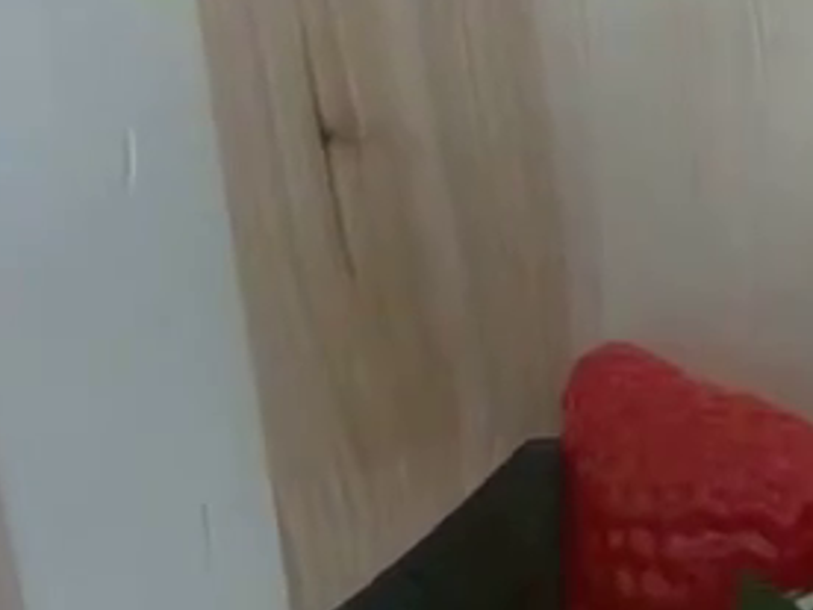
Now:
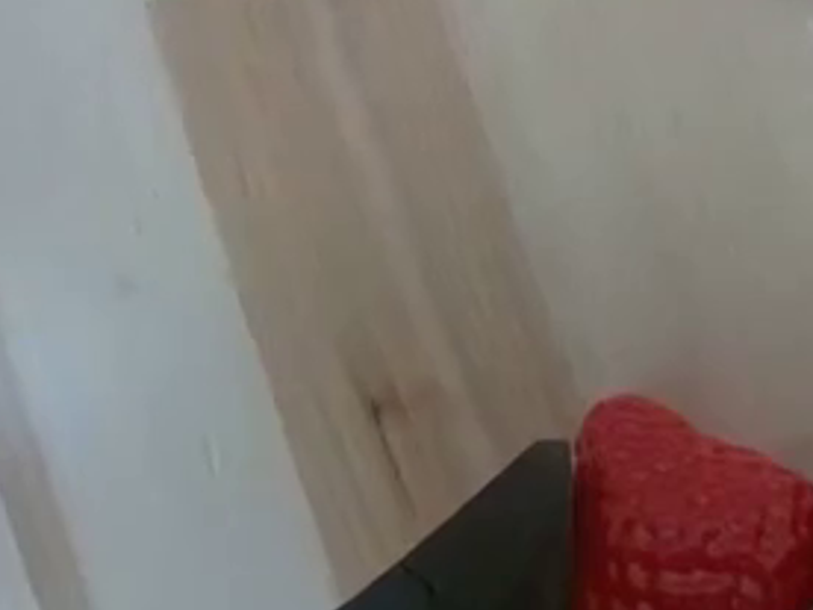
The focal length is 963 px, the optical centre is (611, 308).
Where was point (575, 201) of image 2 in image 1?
out of view
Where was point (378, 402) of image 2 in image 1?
[331, 129]
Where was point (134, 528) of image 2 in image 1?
[23, 219]
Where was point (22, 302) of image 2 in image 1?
out of view
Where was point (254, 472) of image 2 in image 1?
[175, 182]
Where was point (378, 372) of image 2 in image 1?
[338, 95]
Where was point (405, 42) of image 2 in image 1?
out of view
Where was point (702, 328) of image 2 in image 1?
[711, 120]
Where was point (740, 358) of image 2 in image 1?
[745, 161]
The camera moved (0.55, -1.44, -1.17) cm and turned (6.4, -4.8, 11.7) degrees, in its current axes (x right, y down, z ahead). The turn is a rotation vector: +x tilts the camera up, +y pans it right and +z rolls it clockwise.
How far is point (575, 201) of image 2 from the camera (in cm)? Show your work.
Match in image 1: out of view, so can't triangulate
Depth ≈ 12.0 cm
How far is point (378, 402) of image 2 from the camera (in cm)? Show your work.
Match in image 1: (331, 129)
Lens distortion: small
Corrected for the turn = (331, 129) rotated by (-6.4, 4.8, -11.7) degrees = (400, 291)
Shift in y = 291 − 402 = -111 px
Pixels from centre = 291 − 308 = -17 px
Depth = (focal length × move down − pixels from centre × move ahead) / shift = (963 × (-1.44) − (-17) × (-1.17)) / (-111) = (-1386.72 − 19.89) / (-111) = -1406.61 / (-111) = 12.7 cm
